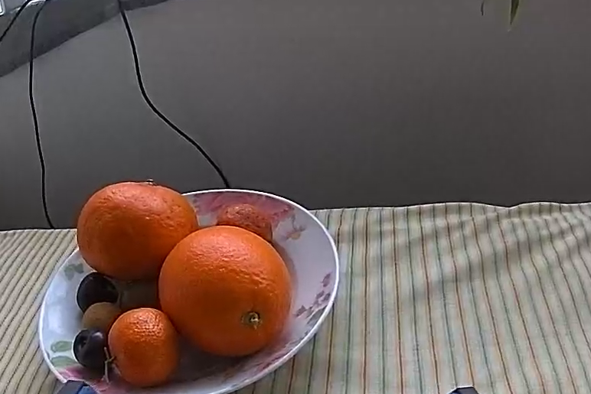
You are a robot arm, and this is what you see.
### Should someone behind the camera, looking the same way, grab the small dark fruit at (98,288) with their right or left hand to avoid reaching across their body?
left

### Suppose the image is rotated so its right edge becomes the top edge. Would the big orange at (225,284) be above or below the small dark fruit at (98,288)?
above

